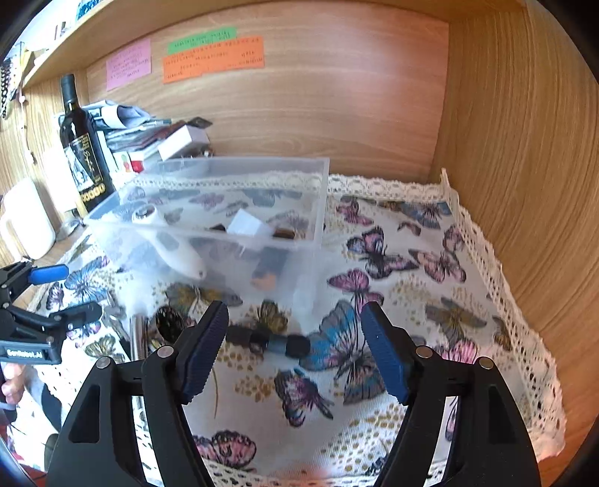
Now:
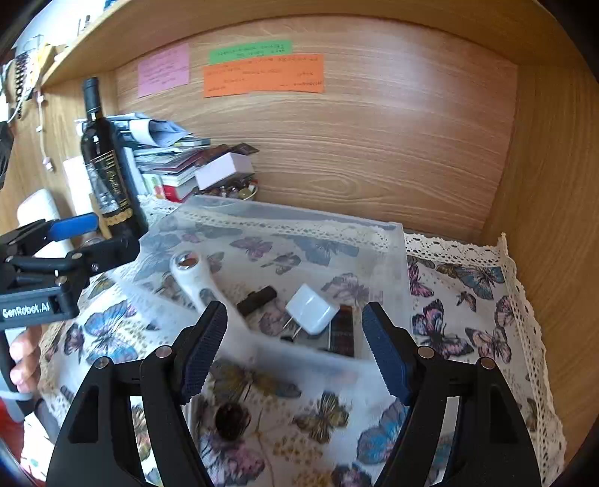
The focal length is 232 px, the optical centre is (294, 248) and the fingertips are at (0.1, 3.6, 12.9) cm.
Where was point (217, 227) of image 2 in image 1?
[178, 190]
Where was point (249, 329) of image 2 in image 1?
[200, 256]
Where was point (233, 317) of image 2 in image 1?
[187, 250]
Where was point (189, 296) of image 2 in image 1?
[150, 242]
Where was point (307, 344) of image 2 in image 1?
[250, 262]
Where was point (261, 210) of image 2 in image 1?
[213, 168]
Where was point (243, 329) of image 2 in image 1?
[195, 256]
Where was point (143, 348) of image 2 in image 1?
[112, 287]
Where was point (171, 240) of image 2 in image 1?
[139, 205]
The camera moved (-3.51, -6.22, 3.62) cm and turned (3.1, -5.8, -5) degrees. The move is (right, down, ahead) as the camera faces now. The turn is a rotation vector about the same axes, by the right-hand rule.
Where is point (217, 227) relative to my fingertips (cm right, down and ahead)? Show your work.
Same point in image 1: (178, 190)
Lens distortion: too large to triangulate
Depth ≈ 33.4 cm
Right of the camera ≈ -11.5 cm
Down from the camera ≈ -3.1 cm
From the fingertips = (right, down, depth) - fingertips = (-11.5, -3.1, 33.4) - (0.1, 3.6, 12.9) = (-11.6, -6.7, 20.5) cm
Between the fingers? no
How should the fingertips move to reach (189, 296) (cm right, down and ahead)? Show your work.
Same point in image 1: (150, 242)
Lens distortion: too large to triangulate
Depth ≈ 21.7 cm
Right of the camera ≈ -10.7 cm
Down from the camera ≈ 5.0 cm
From the fingertips = (right, down, depth) - fingertips = (-10.7, 5.0, 21.7) - (0.1, 3.6, 12.9) = (-10.8, 1.4, 8.8) cm
Between the fingers? no
